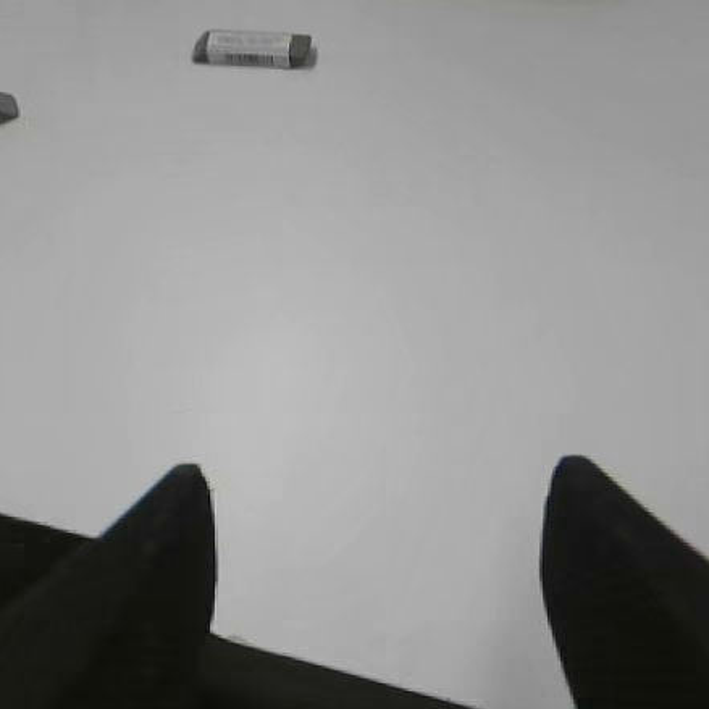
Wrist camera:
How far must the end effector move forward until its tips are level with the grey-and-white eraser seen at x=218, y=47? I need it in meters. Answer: Roughly 0.349 m ahead of the tips.
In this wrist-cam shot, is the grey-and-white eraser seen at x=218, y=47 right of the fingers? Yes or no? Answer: No
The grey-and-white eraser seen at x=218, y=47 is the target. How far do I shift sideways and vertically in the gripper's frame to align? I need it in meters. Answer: You'd move 0.078 m left and 0.049 m up.
